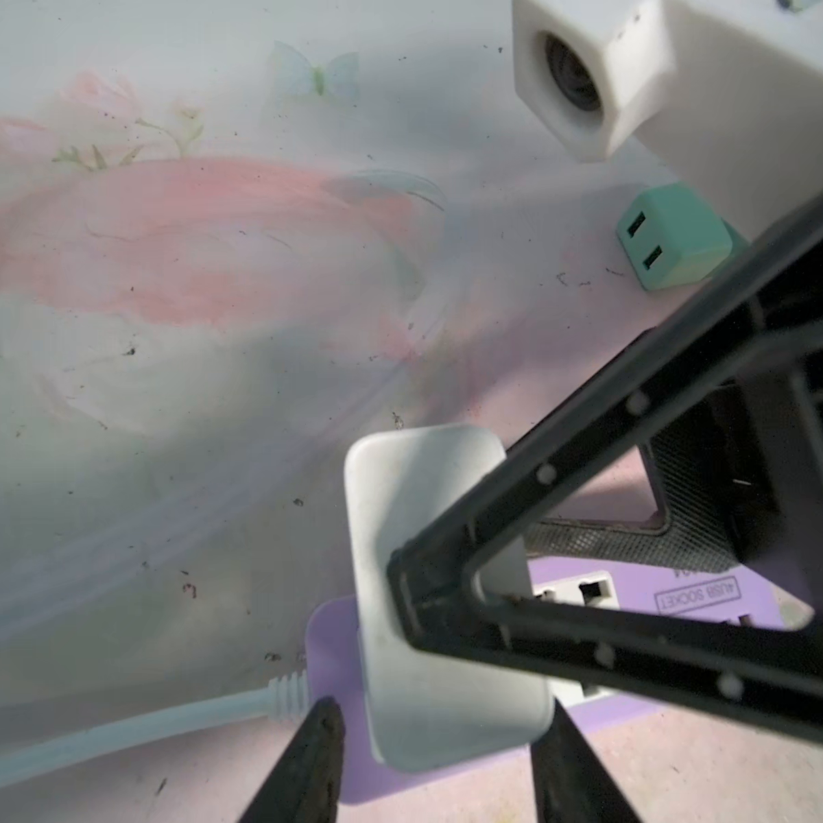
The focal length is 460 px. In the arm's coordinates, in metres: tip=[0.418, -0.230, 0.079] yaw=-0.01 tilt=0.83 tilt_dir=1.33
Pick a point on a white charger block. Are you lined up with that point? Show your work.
White charger block: pixel (451, 710)
Going straight down, the gripper lands at: (387, 668)
Gap right in the image ≈ -0.001 m
Gap up in the image ≈ 0.001 m
Image right, in the arm's axes = (cos(yaw), sin(yaw)) = (cos(-0.01), sin(-0.01)) = (1.000, -0.010)
Image up, in the arm's axes = (-sin(yaw), cos(yaw)) = (0.010, 1.000)
Move = gap right × image right + gap up × image up = -0.001 × (1.000, -0.010) + 0.001 × (0.010, 1.000) = (-0.001, 0.001) m
Target = tip + move = (0.418, -0.230) + (-0.001, 0.001) = (0.417, -0.229) m
Distance to move = √((-0.001)² + 0.001²) = 0.001 m
Lined up (within 0.02 m)? 0.001 < 0.02, so yes
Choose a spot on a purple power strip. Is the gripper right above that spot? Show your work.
Purple power strip: pixel (337, 664)
Going straight down, the gripper lands at: (387, 668)
Gap right in the image ≈ -0.018 m
Gap up in the image ≈ 0.004 m
Image right, in the arm's axes = (cos(yaw), sin(yaw)) = (cos(-0.01), sin(-0.01)) = (1.000, -0.010)
Image up, in the arm's axes = (-sin(yaw), cos(yaw)) = (0.010, 1.000)
Move = gap right × image right + gap up × image up = -0.018 × (1.000, -0.010) + 0.004 × (0.010, 1.000) = (-0.018, 0.004) m
Target = tip + move = (0.418, -0.230) + (-0.018, 0.004) = (0.400, -0.226) m
Distance to move = √((-0.018)² + 0.004²) = 0.018 m
Lined up (within 0.02 m)? 0.018 < 0.02, so yes
